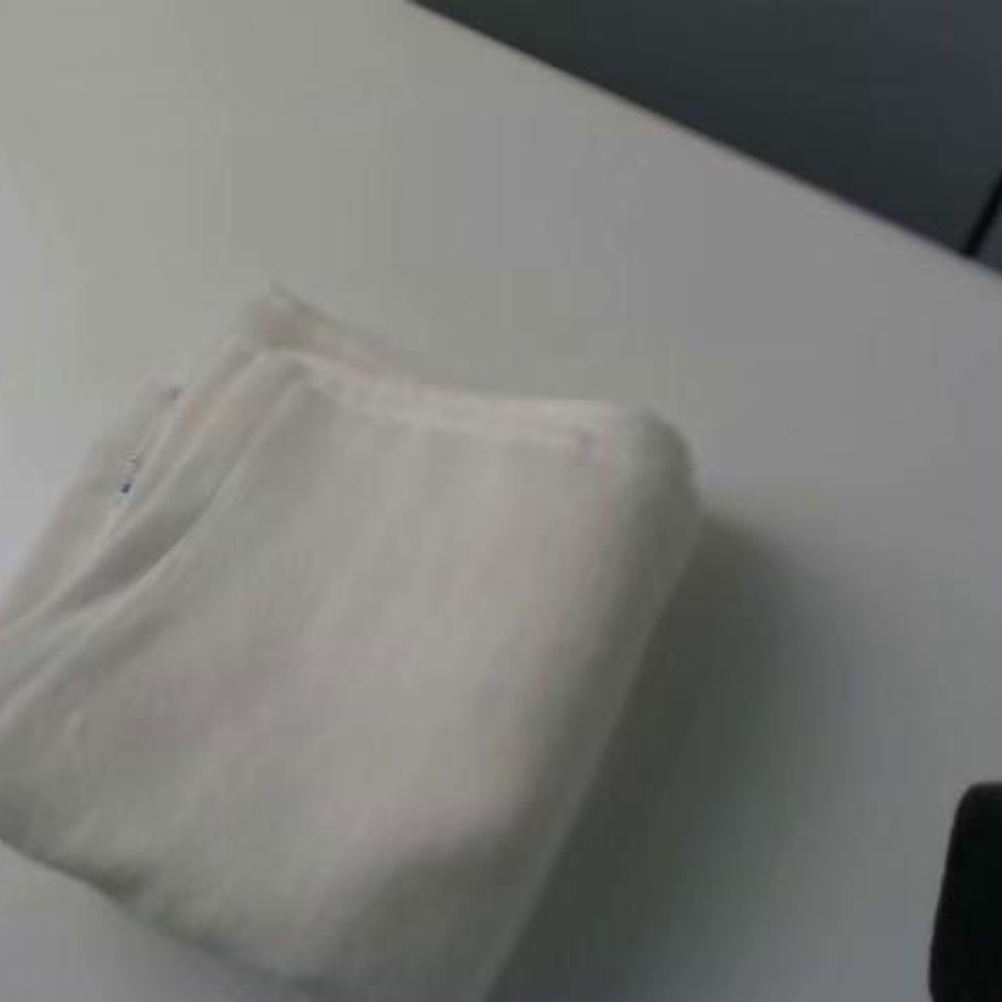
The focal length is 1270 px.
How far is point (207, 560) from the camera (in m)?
0.372
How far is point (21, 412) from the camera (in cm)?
44.1
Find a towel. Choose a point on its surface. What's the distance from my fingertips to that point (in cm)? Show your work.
Where the fingertips would meet: at (434, 821), depth ~ 12.0 cm
Towel: at (343, 712), depth ~ 34.5 cm
Forward = object depth - fingertip depth = 34.5 - 12.0 = 22.5 cm
Right of the fingertips ~ -2.0 cm
Down from the fingertips ~ 2.7 cm
Total distance = sqrt(forward**2 + right**2 + down**2) = sqrt(22.5**2 + (-2.0)**2 + 2.7**2) = 22.7 cm
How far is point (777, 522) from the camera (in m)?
0.390
